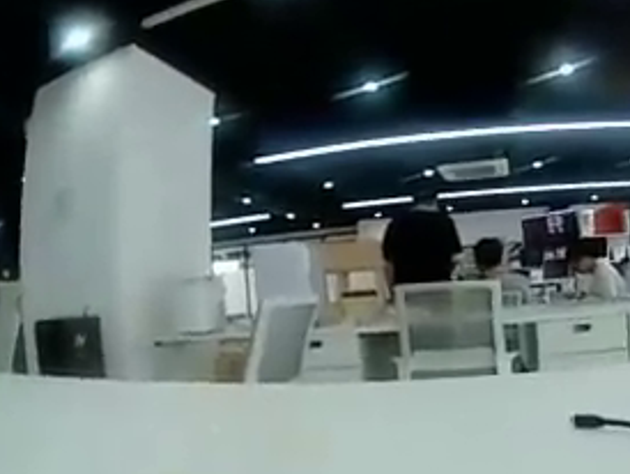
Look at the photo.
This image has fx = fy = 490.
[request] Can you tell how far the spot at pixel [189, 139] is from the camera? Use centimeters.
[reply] 330.2 cm.
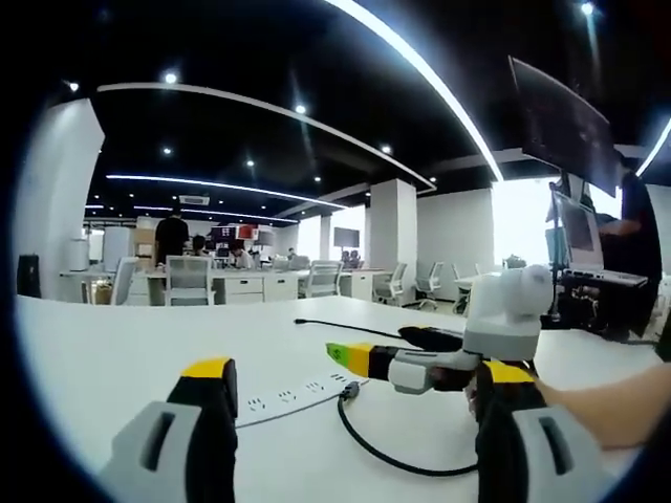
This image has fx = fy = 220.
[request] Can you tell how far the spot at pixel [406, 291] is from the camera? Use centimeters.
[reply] 432.5 cm.
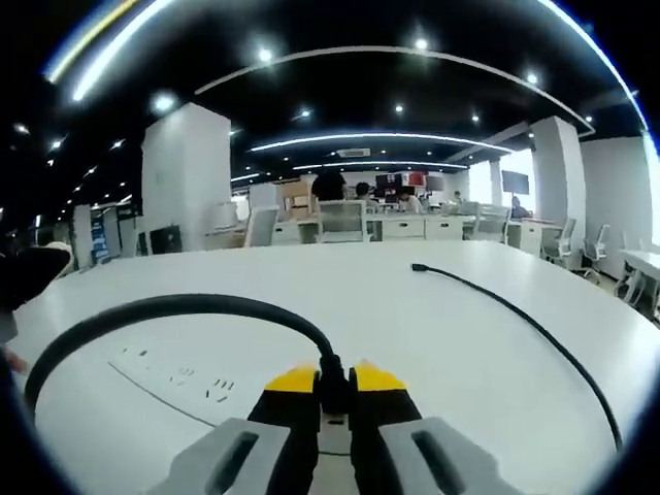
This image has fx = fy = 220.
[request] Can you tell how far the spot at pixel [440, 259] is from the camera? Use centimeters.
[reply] 44.4 cm.
